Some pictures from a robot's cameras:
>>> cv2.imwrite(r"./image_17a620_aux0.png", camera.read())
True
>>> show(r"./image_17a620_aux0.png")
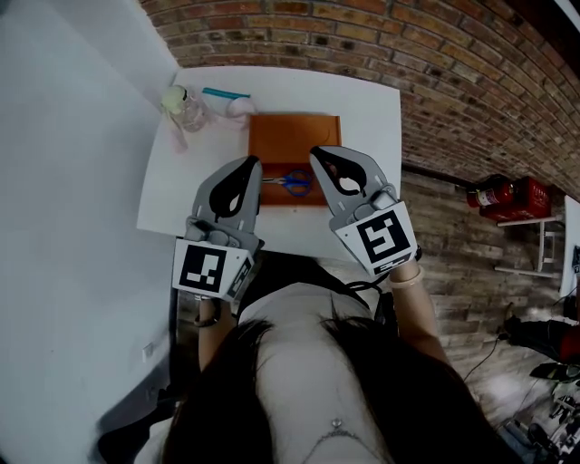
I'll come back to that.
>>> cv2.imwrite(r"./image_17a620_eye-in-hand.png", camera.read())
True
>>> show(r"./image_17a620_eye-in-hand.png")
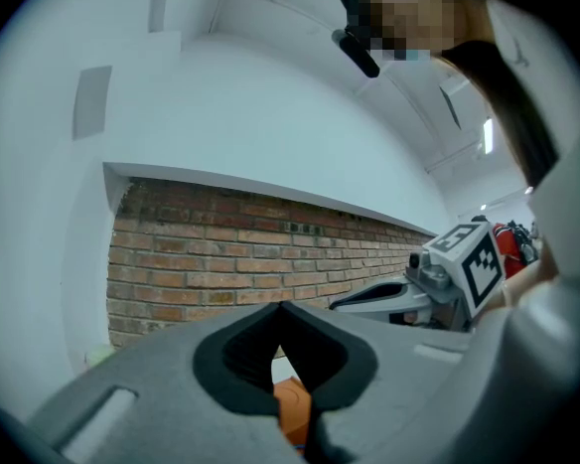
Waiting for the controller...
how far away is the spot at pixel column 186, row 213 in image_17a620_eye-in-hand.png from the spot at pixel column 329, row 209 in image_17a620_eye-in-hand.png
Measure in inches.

Straight line: 27.6 inches.

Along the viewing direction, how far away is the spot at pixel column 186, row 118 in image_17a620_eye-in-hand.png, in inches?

Depth: 15.7 inches.

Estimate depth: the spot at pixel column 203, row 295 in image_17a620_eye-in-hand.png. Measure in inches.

Roughly 17.8 inches from the viewpoint.

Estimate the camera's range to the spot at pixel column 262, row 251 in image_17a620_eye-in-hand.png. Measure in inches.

23.5 inches.

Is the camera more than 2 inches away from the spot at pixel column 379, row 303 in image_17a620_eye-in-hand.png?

Yes

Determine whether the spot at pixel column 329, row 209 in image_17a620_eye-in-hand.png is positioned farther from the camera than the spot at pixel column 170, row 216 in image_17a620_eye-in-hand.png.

Yes

